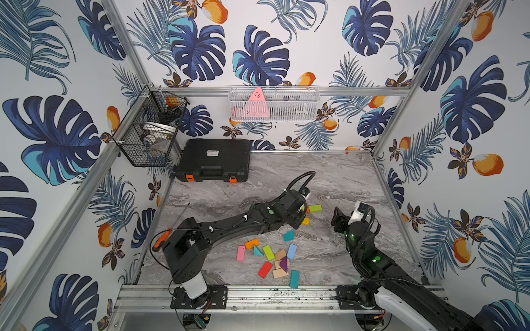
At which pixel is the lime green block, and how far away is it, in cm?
(270, 256), 84.9 cm
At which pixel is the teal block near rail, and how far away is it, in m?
(294, 280), 0.801 m
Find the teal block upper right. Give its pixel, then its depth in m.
(289, 235), 0.917 m
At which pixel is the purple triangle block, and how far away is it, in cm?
(283, 263), 80.8 cm
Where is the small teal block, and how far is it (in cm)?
(257, 252), 84.5 cm
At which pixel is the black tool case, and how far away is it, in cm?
(205, 160), 112.1 cm
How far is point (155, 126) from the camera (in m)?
0.798
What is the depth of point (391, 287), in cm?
55.9
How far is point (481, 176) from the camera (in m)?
0.637
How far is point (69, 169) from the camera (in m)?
0.575
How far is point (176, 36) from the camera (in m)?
0.788
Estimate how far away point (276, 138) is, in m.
1.210
